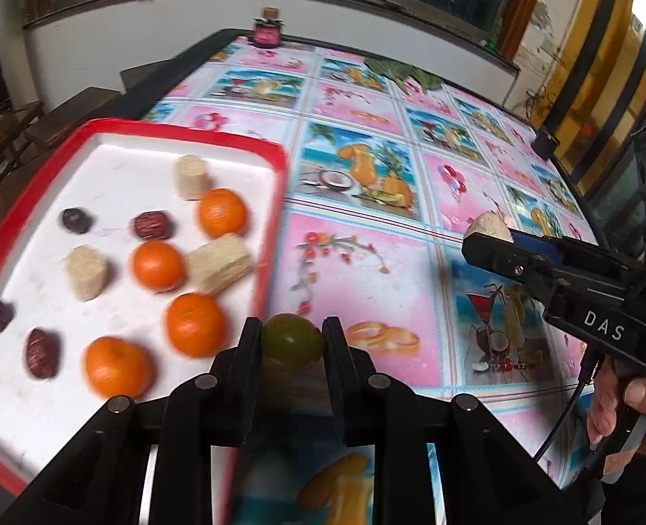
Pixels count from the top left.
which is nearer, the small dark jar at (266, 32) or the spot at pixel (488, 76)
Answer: The small dark jar at (266, 32).
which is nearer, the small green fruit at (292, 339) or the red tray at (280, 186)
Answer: The small green fruit.
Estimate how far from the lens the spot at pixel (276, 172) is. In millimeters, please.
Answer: 244 mm.
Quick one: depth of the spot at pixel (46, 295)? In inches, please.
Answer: 5.2 in.
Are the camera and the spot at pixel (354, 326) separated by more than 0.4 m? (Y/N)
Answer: N.
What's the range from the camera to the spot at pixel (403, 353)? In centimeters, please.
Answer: 19.0 cm.
